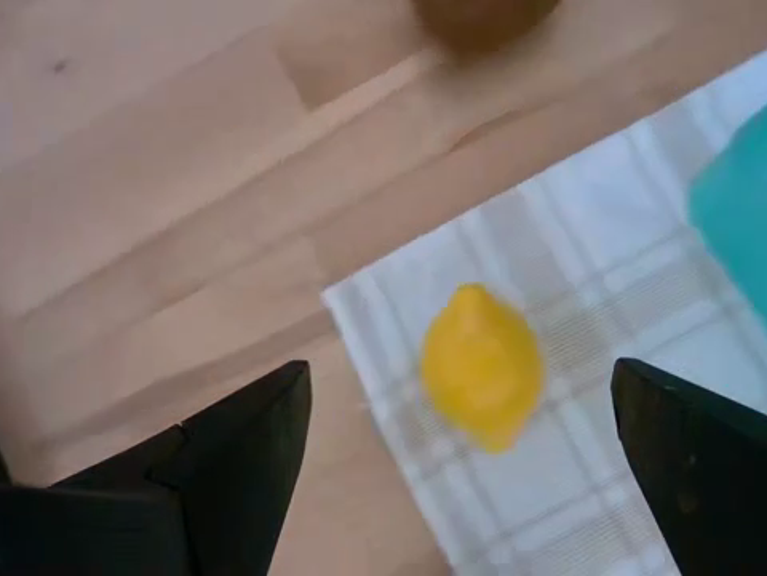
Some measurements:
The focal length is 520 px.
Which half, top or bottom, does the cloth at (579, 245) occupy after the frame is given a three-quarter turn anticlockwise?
Bottom
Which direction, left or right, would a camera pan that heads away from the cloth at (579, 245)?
Left
